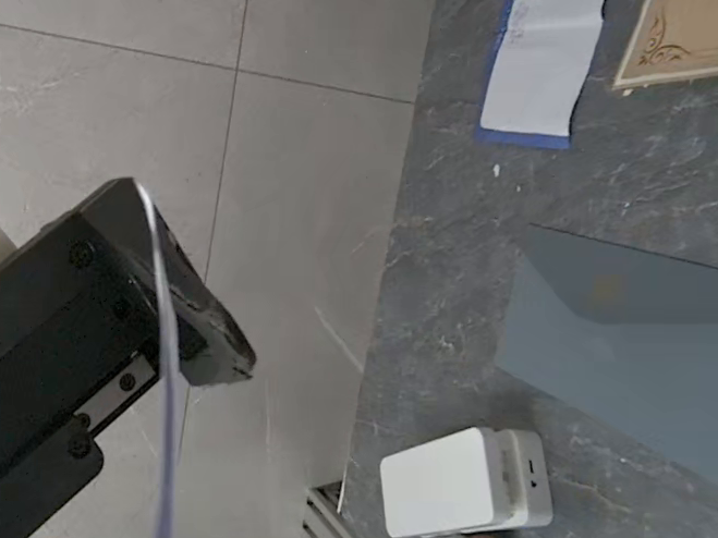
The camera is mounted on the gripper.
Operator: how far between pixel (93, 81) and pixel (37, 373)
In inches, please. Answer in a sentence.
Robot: The estimated distance from pixel (37, 373) to pixel (93, 81) is 22.2 inches.
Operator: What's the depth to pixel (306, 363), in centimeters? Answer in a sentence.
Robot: Seen from the camera, pixel (306, 363) lies at a depth of 86.7 centimeters.
